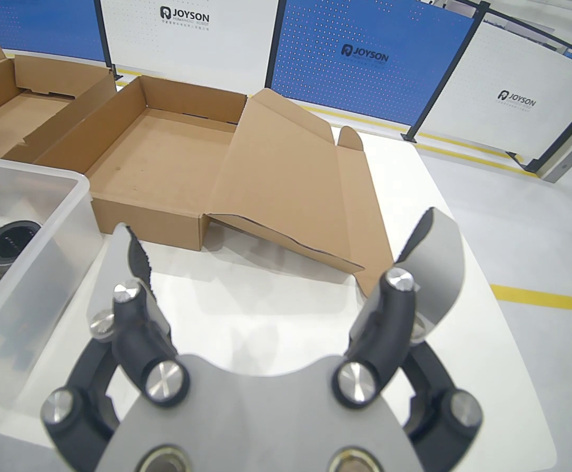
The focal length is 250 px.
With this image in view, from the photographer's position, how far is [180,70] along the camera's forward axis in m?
2.12

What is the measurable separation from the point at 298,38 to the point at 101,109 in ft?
7.04

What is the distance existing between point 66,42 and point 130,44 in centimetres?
65.3

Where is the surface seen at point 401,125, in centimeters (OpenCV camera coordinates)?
(113.4, -107.9, 243.9)

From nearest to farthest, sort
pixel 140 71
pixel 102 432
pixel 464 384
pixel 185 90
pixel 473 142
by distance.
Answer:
pixel 102 432, pixel 464 384, pixel 185 90, pixel 140 71, pixel 473 142

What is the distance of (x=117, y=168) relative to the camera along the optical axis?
35.9 cm

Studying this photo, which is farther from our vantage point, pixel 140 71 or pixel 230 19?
pixel 140 71

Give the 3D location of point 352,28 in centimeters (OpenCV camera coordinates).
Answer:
(53.2, -162.9, 183.9)

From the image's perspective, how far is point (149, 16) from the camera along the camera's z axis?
1.77 metres

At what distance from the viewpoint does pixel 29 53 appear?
1.95m

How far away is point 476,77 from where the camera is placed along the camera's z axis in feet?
6.69

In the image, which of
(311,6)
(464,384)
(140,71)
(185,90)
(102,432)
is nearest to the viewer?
(102,432)

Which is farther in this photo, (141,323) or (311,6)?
(311,6)

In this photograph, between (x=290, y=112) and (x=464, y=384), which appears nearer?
(x=464, y=384)

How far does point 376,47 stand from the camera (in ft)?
6.35

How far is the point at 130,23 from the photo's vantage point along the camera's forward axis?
5.931 ft

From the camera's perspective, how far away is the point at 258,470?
50mm

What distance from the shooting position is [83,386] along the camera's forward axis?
0.222ft

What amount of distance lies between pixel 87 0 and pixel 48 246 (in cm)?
284.6

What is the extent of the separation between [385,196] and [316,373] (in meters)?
0.45

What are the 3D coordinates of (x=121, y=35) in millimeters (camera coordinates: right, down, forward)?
(-1436, -1757, 1876)

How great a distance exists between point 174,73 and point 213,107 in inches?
89.98

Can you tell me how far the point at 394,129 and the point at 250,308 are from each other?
2704mm
